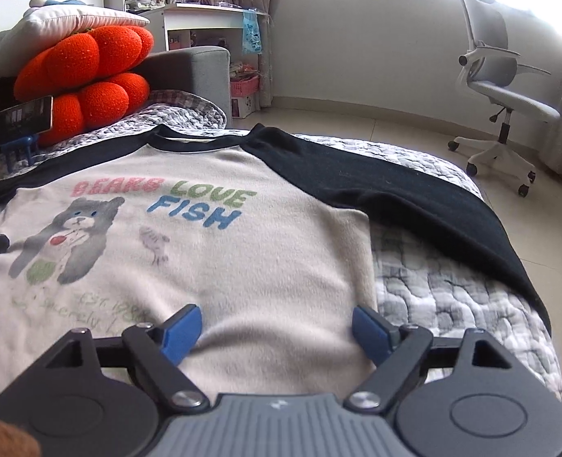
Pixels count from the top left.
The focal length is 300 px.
Which object has the greater depth, the office chair at (506, 91) or the shirt at (234, 261)? Return JSON. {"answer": "office chair"}
depth from camera for point (223, 355)
[centimetres] Return JSON. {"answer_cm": 13.8}
Guess how far point (64, 181) is from the lens. [centimetres] Return JSON. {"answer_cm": 29.3}
